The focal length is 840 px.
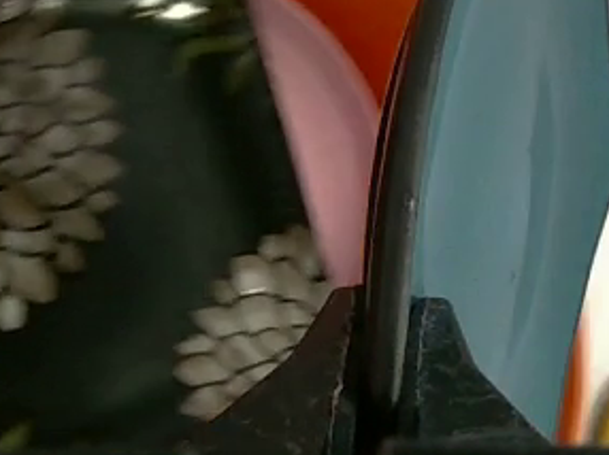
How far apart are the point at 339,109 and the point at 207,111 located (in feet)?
0.228

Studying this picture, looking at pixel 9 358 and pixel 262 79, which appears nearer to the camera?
pixel 9 358

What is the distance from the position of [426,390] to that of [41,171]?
0.238m

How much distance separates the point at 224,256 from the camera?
1.145ft

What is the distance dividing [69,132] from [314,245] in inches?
4.50

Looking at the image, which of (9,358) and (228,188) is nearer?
(9,358)

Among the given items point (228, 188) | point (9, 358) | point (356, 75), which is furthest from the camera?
point (356, 75)

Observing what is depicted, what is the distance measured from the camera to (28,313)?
29.8 centimetres

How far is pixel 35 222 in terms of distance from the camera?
0.302 meters

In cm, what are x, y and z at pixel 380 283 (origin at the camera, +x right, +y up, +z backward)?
(1.0, -0.8, -11.5)

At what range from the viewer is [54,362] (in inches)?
11.89

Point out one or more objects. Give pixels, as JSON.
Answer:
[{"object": "teal plate", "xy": [499, 107]}]

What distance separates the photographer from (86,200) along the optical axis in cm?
31.6

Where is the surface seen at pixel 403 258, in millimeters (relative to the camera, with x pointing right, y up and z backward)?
(14, -4, -117)

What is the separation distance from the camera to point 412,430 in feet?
0.282

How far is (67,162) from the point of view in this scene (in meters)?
0.312

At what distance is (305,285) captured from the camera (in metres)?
0.370

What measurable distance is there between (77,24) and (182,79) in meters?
0.045
